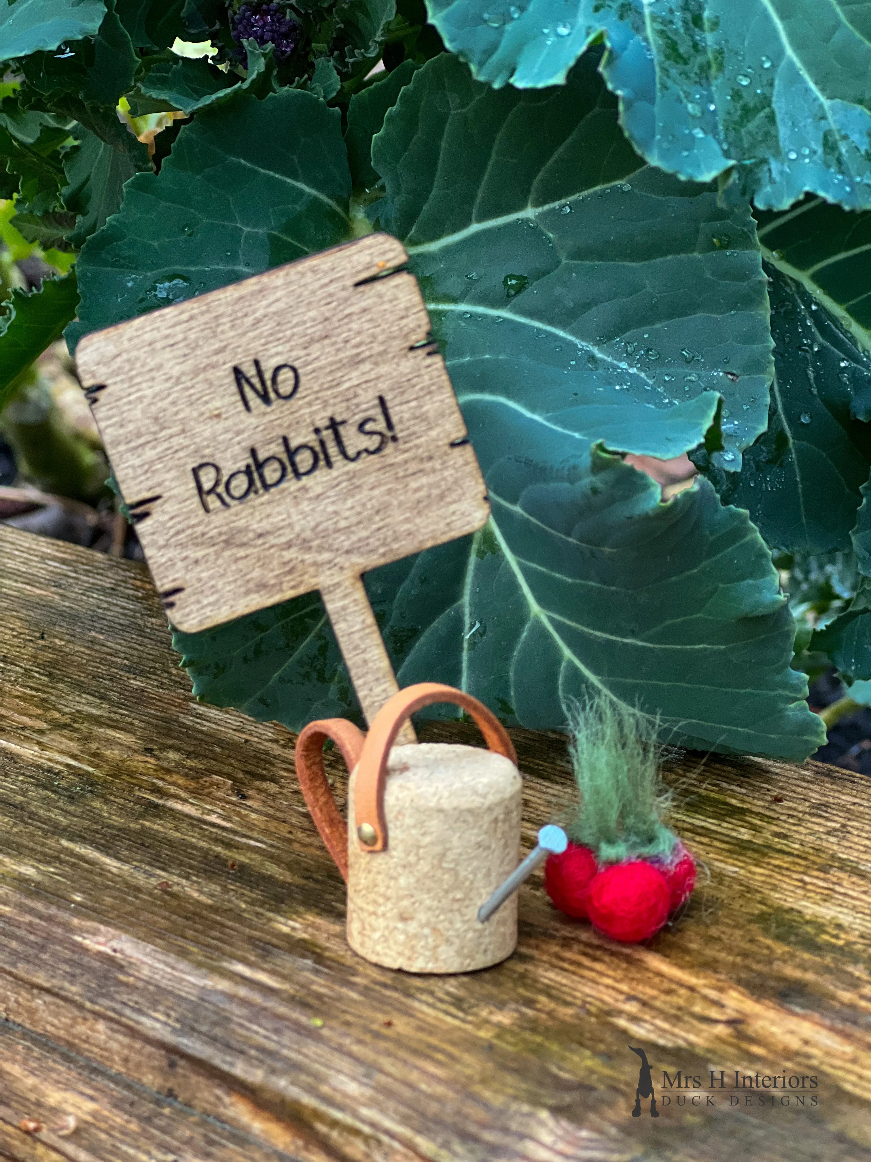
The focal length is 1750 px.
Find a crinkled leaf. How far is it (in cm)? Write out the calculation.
Location: (546, 496)
Opposite edges: (534, 95), (563, 717)
Apparent span = √((563 - 534)² + (717 - 95)²) = 623 px
True span ≈ 10.6 cm
Distance from the camera = focal length · true span / apparent span = 1750 · 10.6 / 623 = 29.8 cm
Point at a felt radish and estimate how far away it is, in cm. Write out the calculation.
Location: (619, 828)
Opposite edges: (610, 699), (628, 942)
Apparent span = √((628 - 610)² + (942 - 699)²) = 244 px
True span ≈ 3.6 cm
Distance from the camera = focal length · true span / apparent span = 1750 · 3.6 / 244 = 25.8 cm
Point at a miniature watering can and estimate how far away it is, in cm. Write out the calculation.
Location: (422, 836)
Opposite edges: (387, 701), (456, 970)
Apparent span = √((456 - 387)² + (970 - 701)²) = 278 px
True span ≈ 3.9 cm
Distance from the camera = focal length · true span / apparent span = 1750 · 3.9 / 278 = 24.6 cm
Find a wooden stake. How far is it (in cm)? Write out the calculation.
Location: (288, 443)
Opposite edges: (236, 282), (400, 739)
Apparent span = √((400 - 236)² + (739 - 282)²) = 486 px
True span ≈ 7.1 cm
Distance from the camera = focal length · true span / apparent span = 1750 · 7.1 / 486 = 25.6 cm
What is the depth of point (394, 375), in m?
0.26
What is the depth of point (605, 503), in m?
0.28
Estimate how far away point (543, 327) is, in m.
0.30
